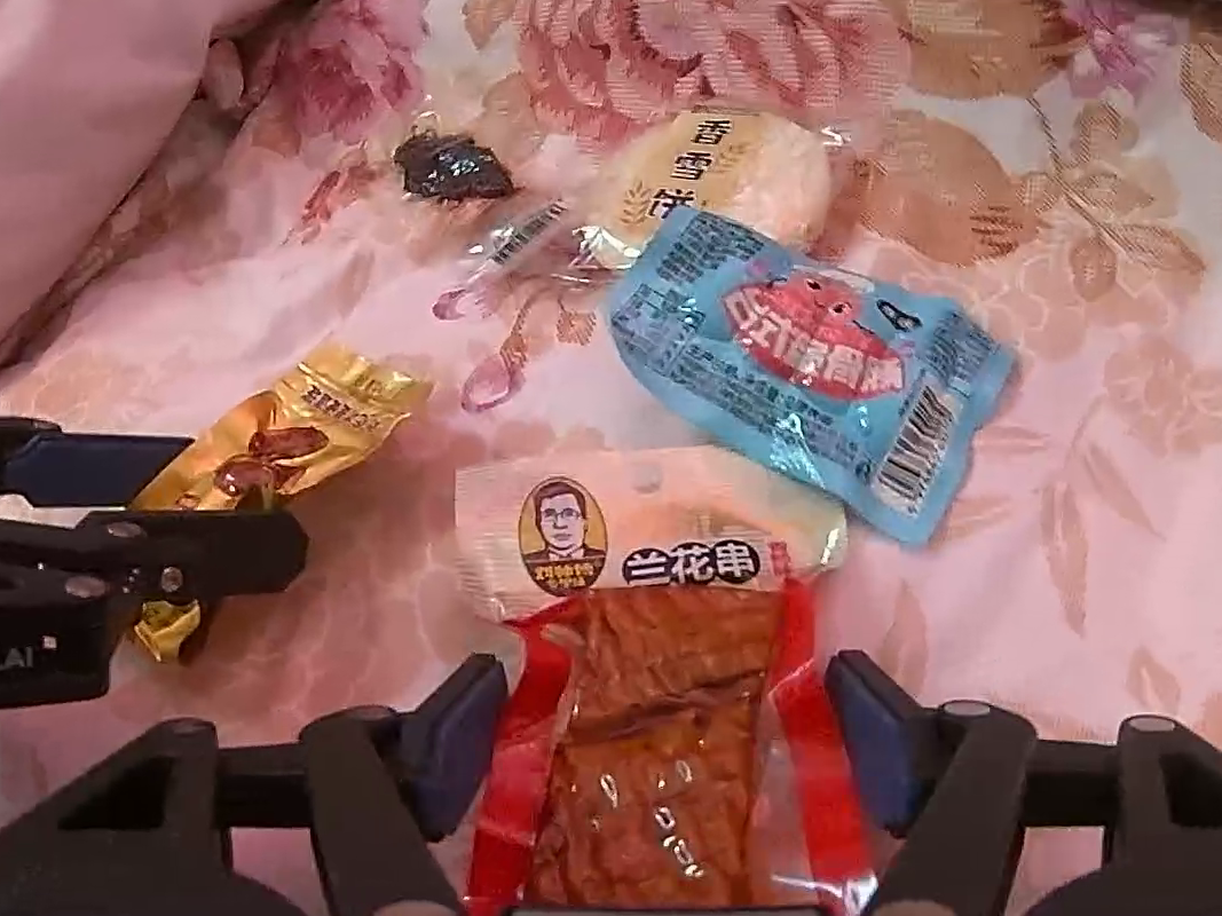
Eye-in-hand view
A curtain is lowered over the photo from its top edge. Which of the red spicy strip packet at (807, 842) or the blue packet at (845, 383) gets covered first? the blue packet
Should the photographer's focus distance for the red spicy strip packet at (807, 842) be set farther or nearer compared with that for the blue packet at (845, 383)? nearer
